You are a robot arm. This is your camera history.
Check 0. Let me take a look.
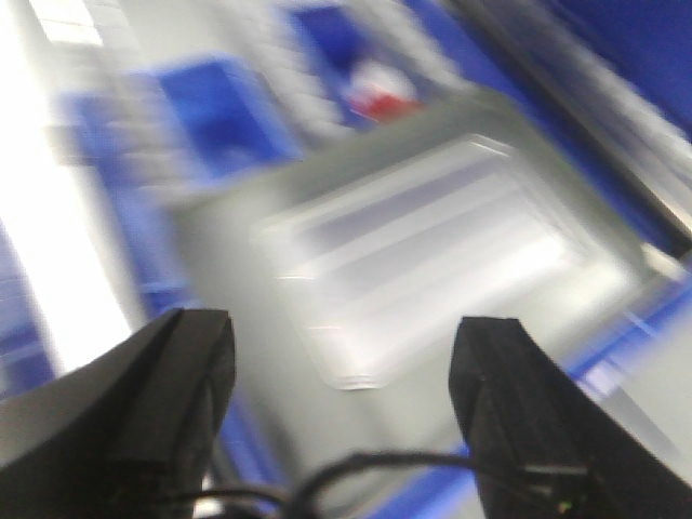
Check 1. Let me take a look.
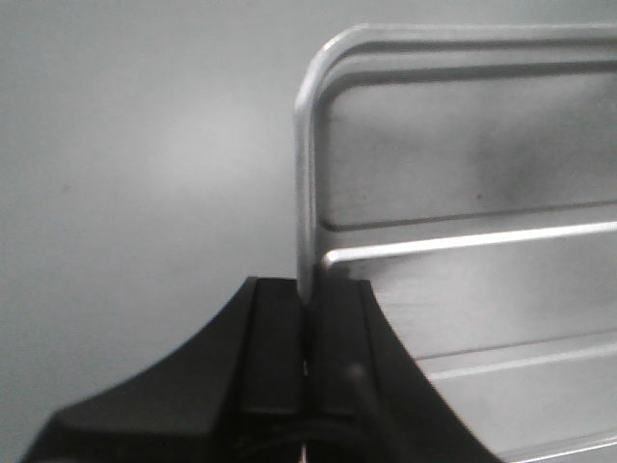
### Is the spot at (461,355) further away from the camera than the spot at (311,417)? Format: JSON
{"estimate": true}

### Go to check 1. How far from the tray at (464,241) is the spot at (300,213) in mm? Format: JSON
{"estimate_mm": 68}

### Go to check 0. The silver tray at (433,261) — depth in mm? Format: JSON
{"estimate_mm": 429}

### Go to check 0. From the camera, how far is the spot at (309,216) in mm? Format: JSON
{"estimate_mm": 414}

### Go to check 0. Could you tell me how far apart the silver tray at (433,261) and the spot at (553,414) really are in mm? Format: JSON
{"estimate_mm": 345}

